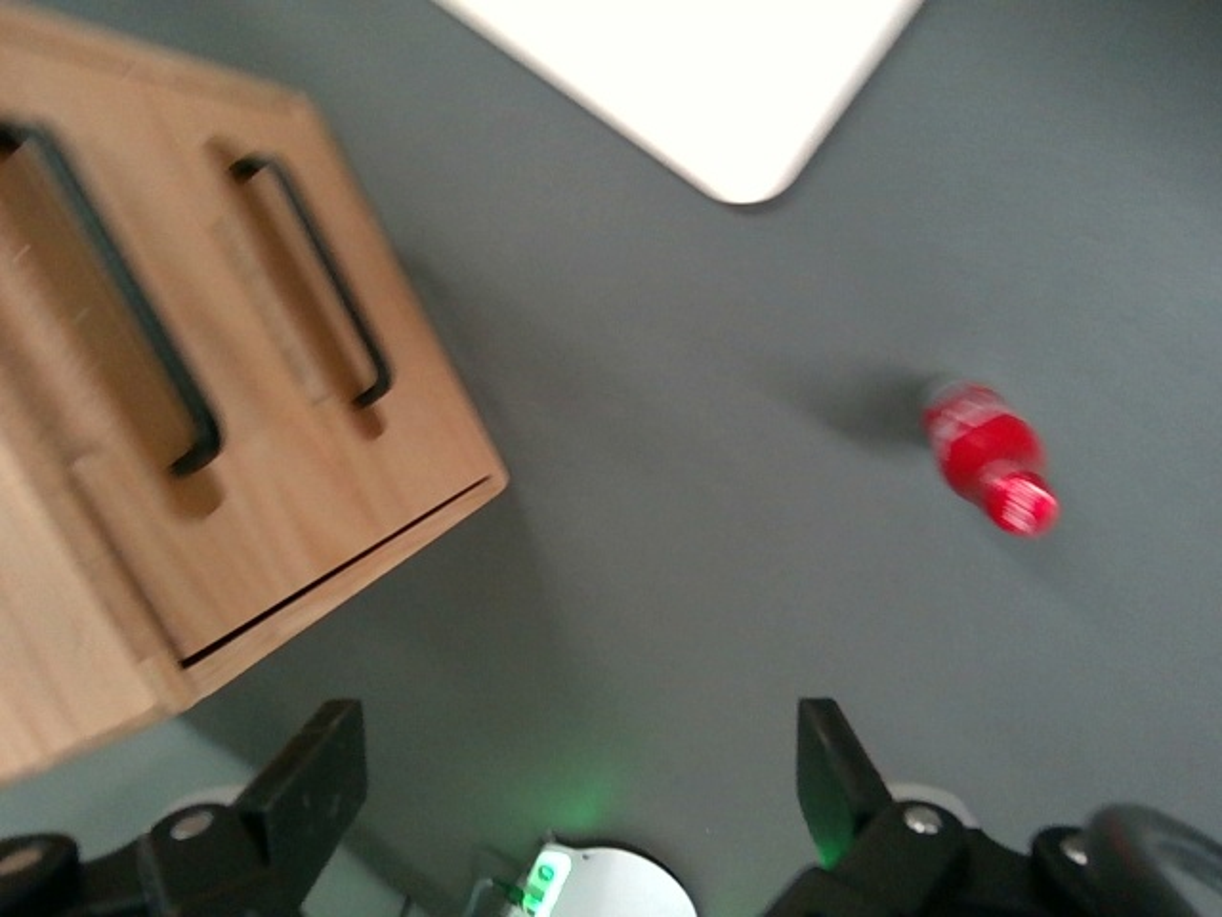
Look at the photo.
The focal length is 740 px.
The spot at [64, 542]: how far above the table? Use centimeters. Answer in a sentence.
Measured up from the table, the spot at [64, 542] is at 33.7 cm.
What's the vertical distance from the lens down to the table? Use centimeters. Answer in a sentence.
The camera is 53.2 cm above the table.
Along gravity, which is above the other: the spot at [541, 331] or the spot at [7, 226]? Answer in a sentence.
The one that's higher is the spot at [7, 226].
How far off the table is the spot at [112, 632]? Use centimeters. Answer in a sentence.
Measured up from the table, the spot at [112, 632] is at 33.9 cm.
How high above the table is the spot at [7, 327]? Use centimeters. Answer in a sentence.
The spot at [7, 327] is 31.2 cm above the table.
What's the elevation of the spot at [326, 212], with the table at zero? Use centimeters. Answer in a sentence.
Relative to the table, the height of the spot at [326, 212] is 5.6 cm.
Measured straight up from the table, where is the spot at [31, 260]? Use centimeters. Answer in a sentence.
Measured up from the table, the spot at [31, 260] is at 28.8 cm.
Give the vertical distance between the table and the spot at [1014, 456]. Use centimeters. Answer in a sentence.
The spot at [1014, 456] is 13.5 cm above the table.
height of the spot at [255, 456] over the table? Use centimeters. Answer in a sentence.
Measured up from the table, the spot at [255, 456] is at 23.0 cm.
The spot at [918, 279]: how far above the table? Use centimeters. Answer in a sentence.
Relative to the table, the height of the spot at [918, 279] is 0.0 cm.
